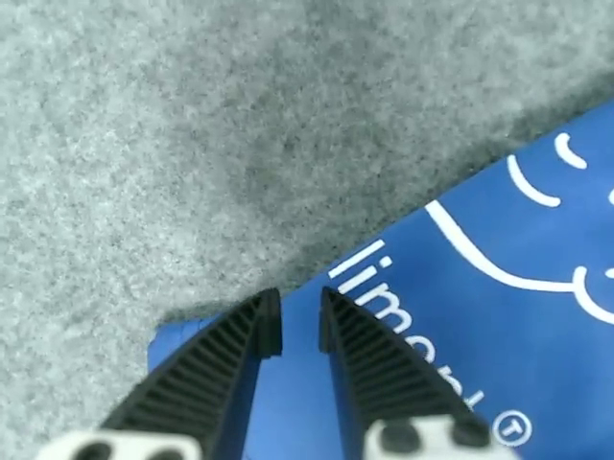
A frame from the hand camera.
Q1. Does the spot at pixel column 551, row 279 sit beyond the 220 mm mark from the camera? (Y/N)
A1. N.

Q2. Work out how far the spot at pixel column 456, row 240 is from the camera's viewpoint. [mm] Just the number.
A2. 133

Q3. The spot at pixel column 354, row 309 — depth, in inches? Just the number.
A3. 4.6

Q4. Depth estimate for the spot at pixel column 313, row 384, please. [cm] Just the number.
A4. 14.8

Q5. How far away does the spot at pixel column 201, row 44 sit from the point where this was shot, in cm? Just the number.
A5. 13.9

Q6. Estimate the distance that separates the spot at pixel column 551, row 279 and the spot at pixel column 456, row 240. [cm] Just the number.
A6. 3.1

